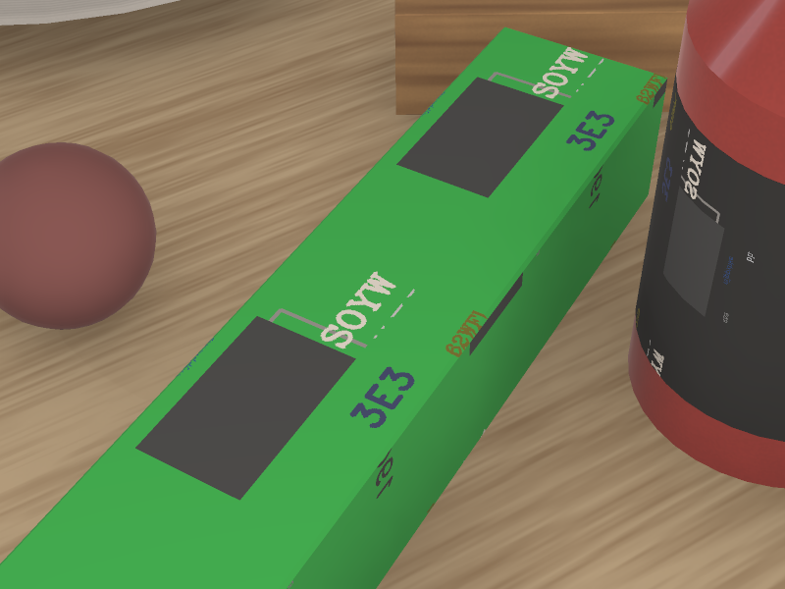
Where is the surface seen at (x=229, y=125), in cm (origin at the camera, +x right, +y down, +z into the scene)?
(-4.6, -4.7, 36.7)

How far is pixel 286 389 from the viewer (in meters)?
0.246

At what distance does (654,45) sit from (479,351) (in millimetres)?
131

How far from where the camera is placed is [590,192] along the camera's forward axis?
0.960 ft

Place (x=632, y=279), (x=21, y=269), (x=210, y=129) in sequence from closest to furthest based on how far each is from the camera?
(x=21, y=269) → (x=632, y=279) → (x=210, y=129)

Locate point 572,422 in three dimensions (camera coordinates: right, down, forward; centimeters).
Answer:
(4.0, 2.8, 28.9)

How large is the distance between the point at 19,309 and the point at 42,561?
0.086 meters

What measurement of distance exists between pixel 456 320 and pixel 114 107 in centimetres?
15.8

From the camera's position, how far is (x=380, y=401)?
0.800 feet

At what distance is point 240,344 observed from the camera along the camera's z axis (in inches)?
10.02

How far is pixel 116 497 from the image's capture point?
229 millimetres

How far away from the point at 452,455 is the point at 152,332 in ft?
0.271

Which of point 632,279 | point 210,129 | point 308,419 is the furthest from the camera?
point 210,129

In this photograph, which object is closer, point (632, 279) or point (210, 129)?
point (632, 279)

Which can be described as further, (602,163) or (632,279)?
(632,279)

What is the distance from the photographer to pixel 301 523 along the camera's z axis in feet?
0.736

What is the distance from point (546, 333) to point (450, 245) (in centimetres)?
4.1

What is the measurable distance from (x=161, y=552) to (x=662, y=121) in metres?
0.206

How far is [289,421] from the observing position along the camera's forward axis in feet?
0.789

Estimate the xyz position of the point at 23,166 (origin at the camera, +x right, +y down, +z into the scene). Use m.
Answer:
(-0.081, -0.028, 0.287)

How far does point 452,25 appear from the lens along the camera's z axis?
0.348 meters

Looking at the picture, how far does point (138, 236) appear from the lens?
294mm

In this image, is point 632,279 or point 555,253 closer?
point 555,253
